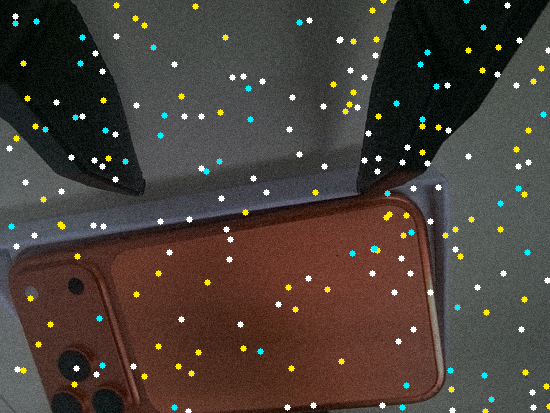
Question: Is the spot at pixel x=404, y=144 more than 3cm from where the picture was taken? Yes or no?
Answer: yes

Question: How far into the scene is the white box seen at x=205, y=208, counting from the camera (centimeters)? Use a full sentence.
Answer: The estimated depth of the white box seen at x=205, y=208 from the camera is 11.5cm.

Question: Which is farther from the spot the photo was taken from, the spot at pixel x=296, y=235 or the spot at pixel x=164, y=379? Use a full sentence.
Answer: Between the spot at pixel x=296, y=235 and the spot at pixel x=164, y=379, the one lying at greater depth is the spot at pixel x=164, y=379.

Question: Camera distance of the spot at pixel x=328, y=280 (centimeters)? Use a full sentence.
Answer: Along the camera's viewing axis, the spot at pixel x=328, y=280 is 11.1cm out.

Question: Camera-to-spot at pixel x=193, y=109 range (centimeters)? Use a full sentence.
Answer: The camera is separated from the spot at pixel x=193, y=109 by 11.7cm.

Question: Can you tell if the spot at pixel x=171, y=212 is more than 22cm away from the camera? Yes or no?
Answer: no

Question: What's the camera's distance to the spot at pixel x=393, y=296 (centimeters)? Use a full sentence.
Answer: In camera coordinates, the spot at pixel x=393, y=296 has a depth of 11.1cm.

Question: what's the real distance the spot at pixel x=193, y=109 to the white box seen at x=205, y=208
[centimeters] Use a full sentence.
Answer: The estimated distance from the white box seen at x=205, y=208 to the spot at pixel x=193, y=109 is 3.5cm.

